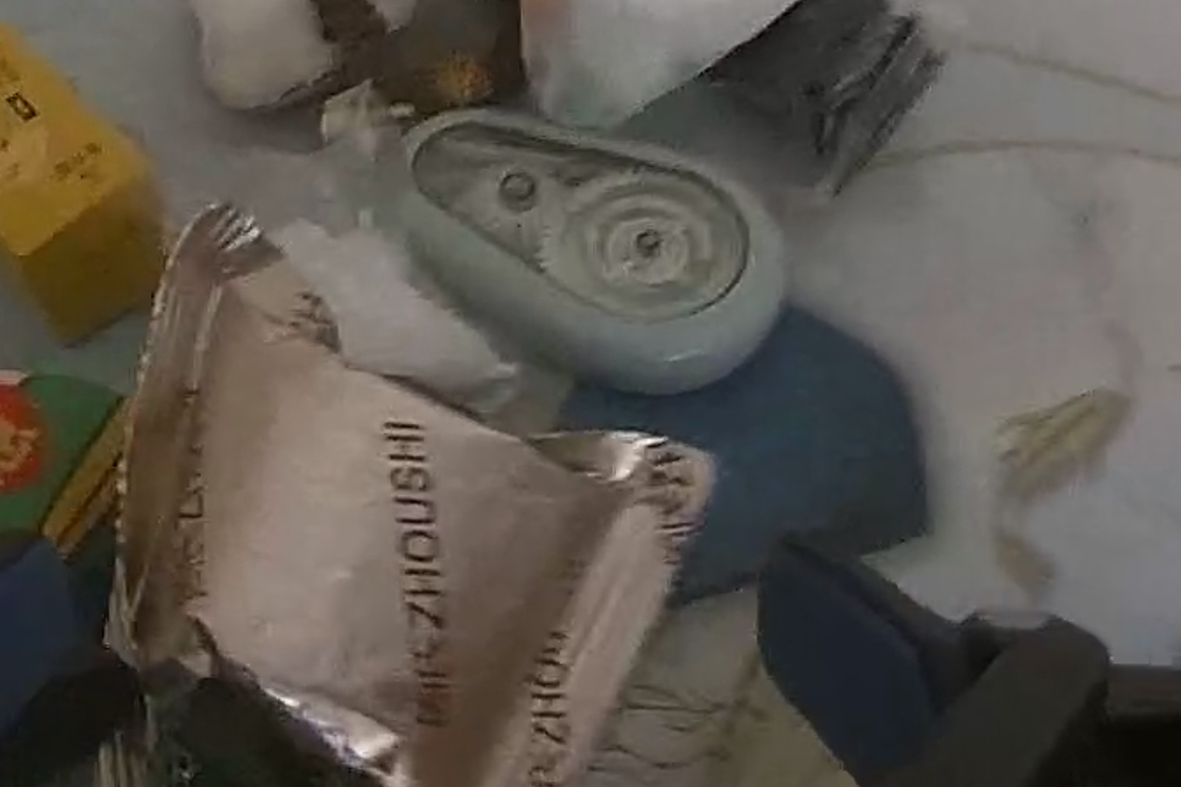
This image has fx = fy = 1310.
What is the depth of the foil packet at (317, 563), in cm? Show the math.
Physical span ≈ 8.3 cm
Endpoints: (126, 462), (611, 719)
Span in pixels = sqrt((611 - 126)^2 + (719 - 462)^2) = 549 px
Distance from the camera = focal length * physical span / span in pixels = 1310 * 8.3 / 549 = 19.8 cm
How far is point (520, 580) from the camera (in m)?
0.189
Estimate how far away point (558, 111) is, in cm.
26.0
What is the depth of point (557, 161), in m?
0.259
